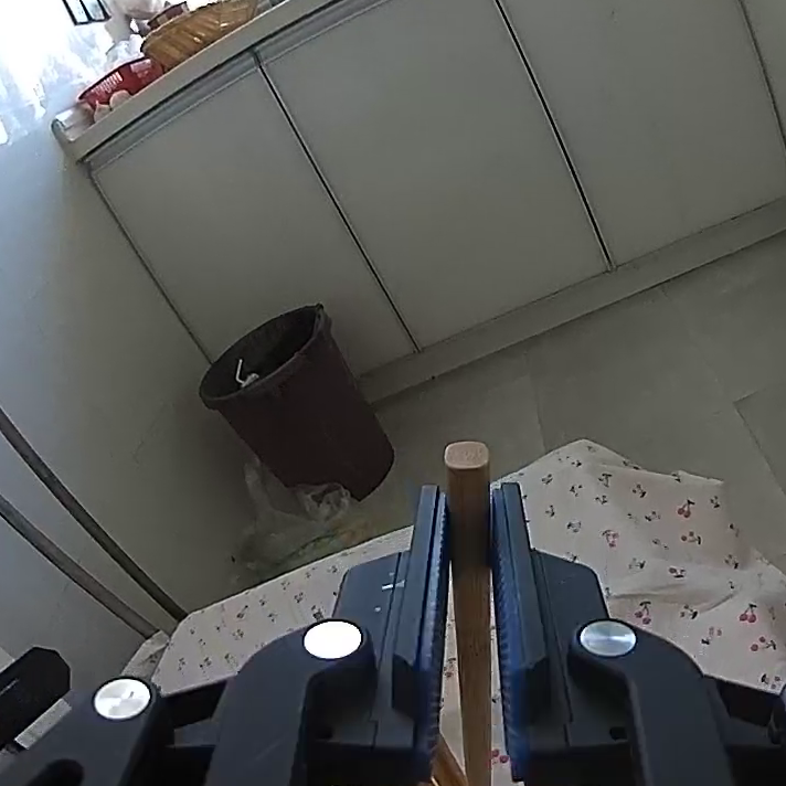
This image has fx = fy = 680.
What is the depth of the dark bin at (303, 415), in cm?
114.8
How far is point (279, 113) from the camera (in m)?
1.086
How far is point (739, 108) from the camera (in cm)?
111.0
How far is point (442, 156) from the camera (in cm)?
114.0
